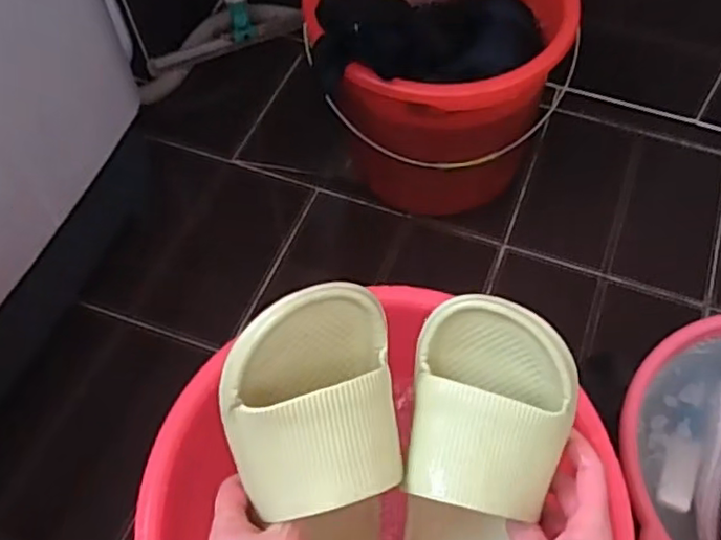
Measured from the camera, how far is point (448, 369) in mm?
447

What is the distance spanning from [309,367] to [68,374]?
583 mm

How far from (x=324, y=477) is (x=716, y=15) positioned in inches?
38.94

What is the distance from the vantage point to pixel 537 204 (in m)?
1.104

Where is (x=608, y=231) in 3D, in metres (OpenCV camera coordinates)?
(0.389, -0.060, 1.024)

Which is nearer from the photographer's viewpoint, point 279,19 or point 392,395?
point 392,395

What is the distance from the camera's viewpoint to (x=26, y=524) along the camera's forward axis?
2.719ft

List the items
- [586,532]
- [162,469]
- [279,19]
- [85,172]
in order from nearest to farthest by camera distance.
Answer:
1. [586,532]
2. [162,469]
3. [85,172]
4. [279,19]

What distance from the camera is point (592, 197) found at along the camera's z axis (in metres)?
1.066

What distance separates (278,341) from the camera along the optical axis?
1.343 feet

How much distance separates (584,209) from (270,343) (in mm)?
792

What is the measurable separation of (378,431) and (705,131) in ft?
3.078

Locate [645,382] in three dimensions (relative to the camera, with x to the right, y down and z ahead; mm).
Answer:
(319, 126, 725)

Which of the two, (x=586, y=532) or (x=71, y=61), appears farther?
(x=71, y=61)

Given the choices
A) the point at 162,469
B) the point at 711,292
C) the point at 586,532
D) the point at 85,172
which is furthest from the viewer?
the point at 711,292

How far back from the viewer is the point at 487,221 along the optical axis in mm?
1025

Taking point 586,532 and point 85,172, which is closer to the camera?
point 586,532

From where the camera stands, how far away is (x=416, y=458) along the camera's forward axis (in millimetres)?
423

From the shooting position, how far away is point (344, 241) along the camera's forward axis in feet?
4.806

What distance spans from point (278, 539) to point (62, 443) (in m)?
0.582

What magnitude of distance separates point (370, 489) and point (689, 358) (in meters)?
0.519

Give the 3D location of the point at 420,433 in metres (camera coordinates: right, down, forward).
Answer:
(0.039, 0.105, 0.425)

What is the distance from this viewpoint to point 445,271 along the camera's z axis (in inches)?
38.85
